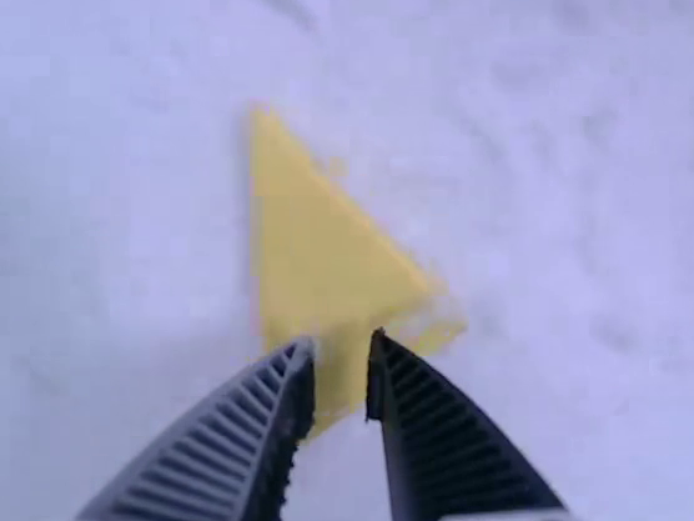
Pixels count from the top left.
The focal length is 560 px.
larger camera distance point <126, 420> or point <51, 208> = point <126, 420>
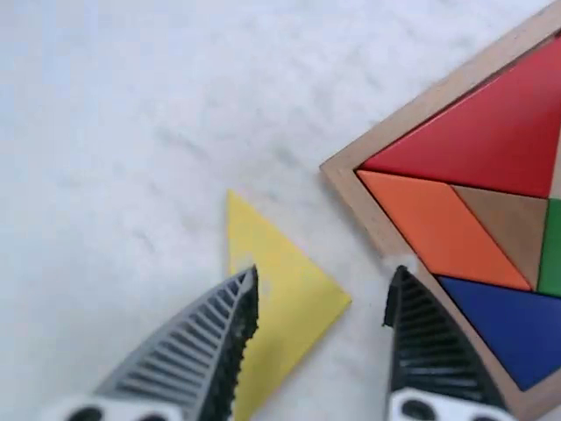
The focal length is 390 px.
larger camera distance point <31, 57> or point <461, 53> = point <31, 57>
